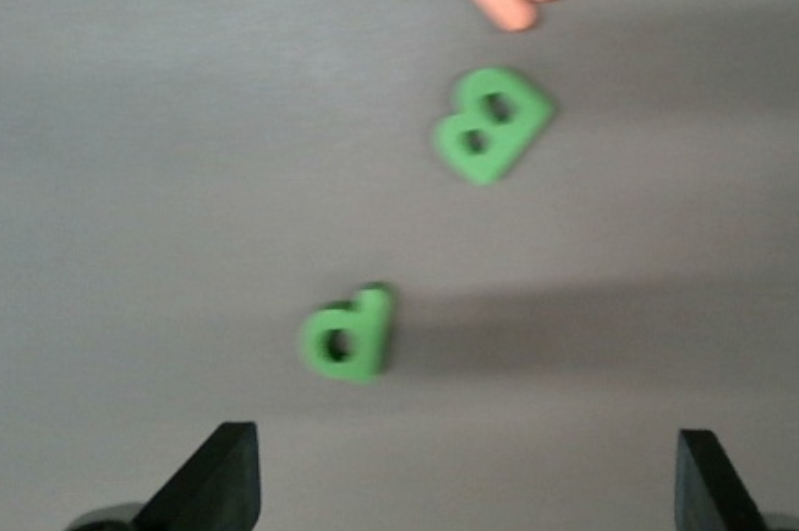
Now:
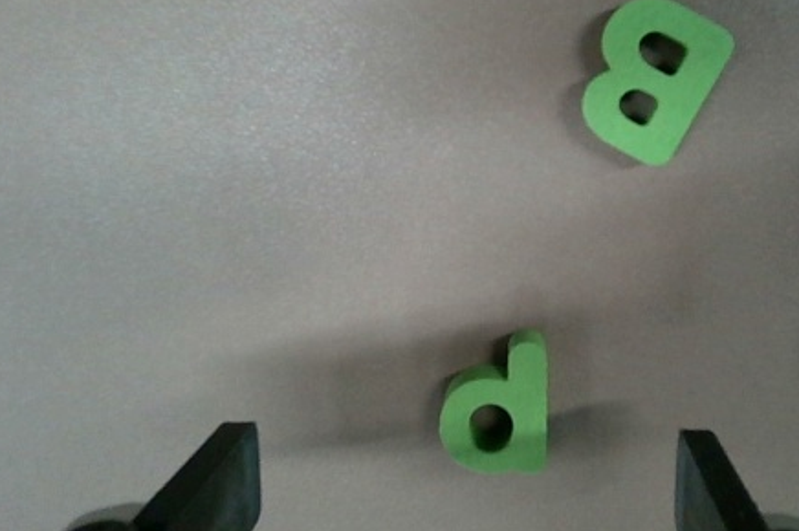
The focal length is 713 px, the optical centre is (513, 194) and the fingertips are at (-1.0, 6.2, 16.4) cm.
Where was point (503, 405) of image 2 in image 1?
[351, 330]
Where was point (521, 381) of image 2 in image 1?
[368, 316]
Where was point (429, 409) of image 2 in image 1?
[296, 324]
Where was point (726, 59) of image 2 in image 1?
[542, 121]
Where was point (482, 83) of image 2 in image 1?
[370, 105]
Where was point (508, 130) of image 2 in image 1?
[381, 142]
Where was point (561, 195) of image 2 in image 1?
[413, 192]
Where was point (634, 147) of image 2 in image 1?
[467, 169]
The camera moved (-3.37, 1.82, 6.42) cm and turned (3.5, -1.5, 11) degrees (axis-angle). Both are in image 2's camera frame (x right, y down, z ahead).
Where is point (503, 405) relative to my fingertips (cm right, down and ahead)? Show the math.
In image 1: (351, 330)
Lens distortion: small
Corrected for the turn = (351, 330) rotated by (-3.5, 1.5, -11) degrees = (401, 402)
Disparity in x = 401 − 503 = -102 px
Pixels from centre = 401 − 513 = -112 px
Depth = (focal length × move right − pixels from centre × move ahead) / disparity = (713 × (-3.37) − (-112) × 6.42) / (-102) = (-2402.81 − (-719.04)) / (-102) = -1683.77 / (-102) = 16.5 cm
Right of the camera = (x − centre x) × depth / focal length = (503 − 513) × 16.5 / 713 = -0.2 cm
Down from the camera = (y − centre y) × depth / focal length = (405 − 194) × 16.5 / 713 = 4.9 cm
From the fingertips = (right, down, depth) − fingertips = (-0.2, 4.9, 16.5) − (-1.0, 6.2, 16.4) = (0.8, -1.3, 0.1) cm
Between the fingers? maybe
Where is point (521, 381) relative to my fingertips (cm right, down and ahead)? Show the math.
In image 1: (368, 316)
Lens distortion: small
Corrected for the turn = (368, 316) rotated by (-3.5, 1.5, -11) degrees = (416, 384)
Disparity in x = 416 − 521 = -105 px
Pixels from centre = 416 − 513 = -97 px
Depth = (focal length × move right − pixels from centre × move ahead) / disparity = (713 × (-3.37) − (-97) × 6.42) / (-105) = (-2402.81 − (-622.74)) / (-105) = -1780.07 / (-105) = 17.0 cm
Right of the camera = (x − centre x) × depth / focal length = (521 − 513) × 17.0 / 713 = 0.2 cm
Down from the camera = (y − centre y) × depth / focal length = (381 − 194) × 17.0 / 713 = 4.5 cm
From the fingertips = (right, down, depth) − fingertips = (0.2, 4.5, 17.0) − (-1.0, 6.2, 16.4) = (1.2, -1.7, 0.6) cm
Between the fingers? maybe
